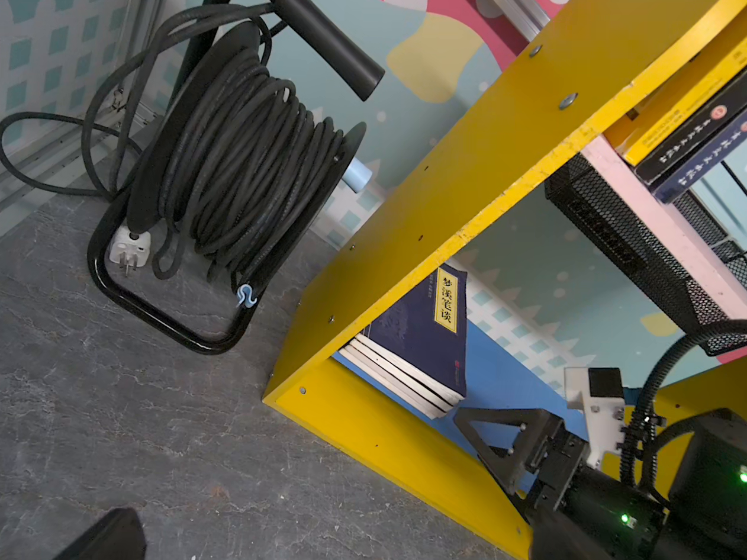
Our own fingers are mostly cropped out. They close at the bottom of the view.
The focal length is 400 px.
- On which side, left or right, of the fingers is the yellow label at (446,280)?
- right
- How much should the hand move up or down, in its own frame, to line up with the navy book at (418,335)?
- down 11.9 centimeters
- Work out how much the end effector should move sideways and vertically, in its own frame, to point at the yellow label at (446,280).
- right 14.0 centimeters and down 10.2 centimeters
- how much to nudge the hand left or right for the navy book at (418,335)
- right 8.9 centimeters
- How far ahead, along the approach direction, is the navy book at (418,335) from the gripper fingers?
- 28.9 centimeters
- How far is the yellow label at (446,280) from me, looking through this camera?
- 48.3 centimeters
